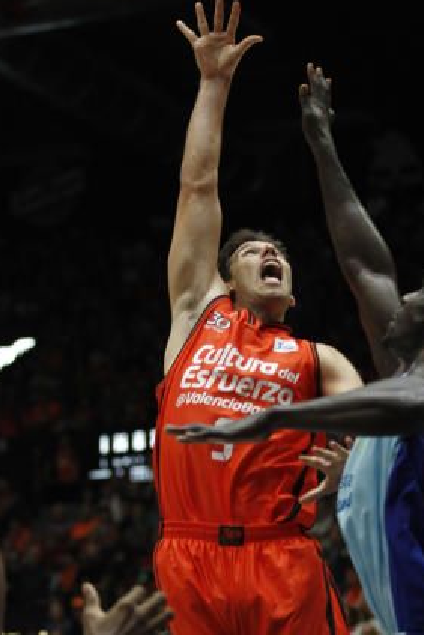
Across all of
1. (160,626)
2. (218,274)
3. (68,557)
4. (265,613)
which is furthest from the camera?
(68,557)

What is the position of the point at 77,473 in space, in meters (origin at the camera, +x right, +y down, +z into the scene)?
(-1.92, 2.22, 21.85)

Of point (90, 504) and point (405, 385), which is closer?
point (405, 385)

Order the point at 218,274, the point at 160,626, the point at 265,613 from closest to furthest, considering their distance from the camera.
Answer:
the point at 160,626
the point at 265,613
the point at 218,274

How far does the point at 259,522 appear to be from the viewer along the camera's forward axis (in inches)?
211

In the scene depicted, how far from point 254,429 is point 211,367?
2.02 metres

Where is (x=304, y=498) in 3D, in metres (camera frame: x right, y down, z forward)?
(0.30, 0.59, 5.02)

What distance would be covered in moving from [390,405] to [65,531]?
17.0 m

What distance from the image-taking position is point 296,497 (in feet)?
18.0

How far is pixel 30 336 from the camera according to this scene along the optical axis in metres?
25.0

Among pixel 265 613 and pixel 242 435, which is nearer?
pixel 242 435

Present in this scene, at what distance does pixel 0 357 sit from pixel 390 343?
21283mm

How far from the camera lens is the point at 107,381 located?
75.6 ft

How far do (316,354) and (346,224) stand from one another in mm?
826

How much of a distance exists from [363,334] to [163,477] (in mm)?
14738

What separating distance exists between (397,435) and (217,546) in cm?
170

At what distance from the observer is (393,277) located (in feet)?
16.0

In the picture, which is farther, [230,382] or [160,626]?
[230,382]

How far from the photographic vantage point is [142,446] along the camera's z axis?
850 inches

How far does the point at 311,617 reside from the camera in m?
5.19

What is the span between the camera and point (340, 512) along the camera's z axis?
440 centimetres

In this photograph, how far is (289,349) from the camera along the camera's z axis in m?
5.66

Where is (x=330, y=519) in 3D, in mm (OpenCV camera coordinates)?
(1188, 2033, 15369)
